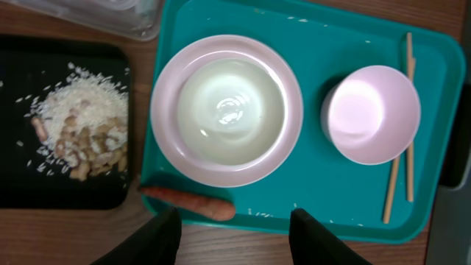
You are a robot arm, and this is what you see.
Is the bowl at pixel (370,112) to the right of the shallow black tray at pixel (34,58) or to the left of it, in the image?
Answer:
right
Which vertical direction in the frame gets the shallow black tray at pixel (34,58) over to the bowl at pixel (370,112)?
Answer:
down
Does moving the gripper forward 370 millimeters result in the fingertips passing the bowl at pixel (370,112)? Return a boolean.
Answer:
true
